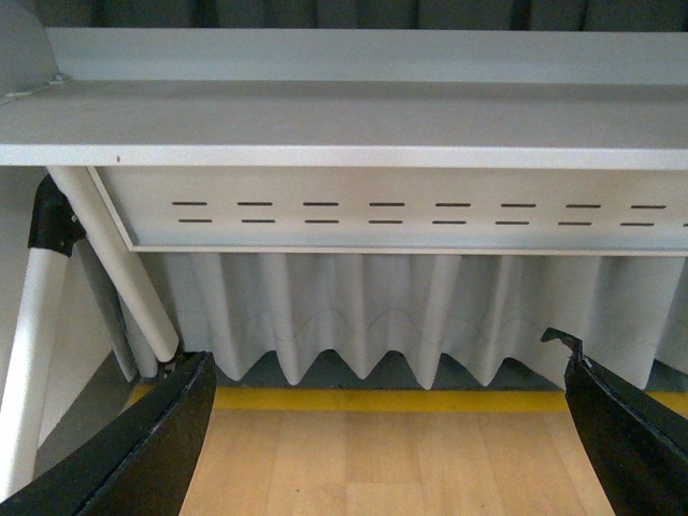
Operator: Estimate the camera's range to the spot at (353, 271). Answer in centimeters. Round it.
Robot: Roughly 72 centimeters.
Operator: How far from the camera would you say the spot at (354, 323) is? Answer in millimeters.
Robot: It's about 762 millimeters away.
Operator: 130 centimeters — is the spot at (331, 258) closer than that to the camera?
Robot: yes
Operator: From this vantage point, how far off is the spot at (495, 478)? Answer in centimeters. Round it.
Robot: 68 centimeters, roughly.
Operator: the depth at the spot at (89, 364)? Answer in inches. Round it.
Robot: About 27 inches.
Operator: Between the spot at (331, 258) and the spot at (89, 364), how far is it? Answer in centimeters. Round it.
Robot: ~43 centimeters
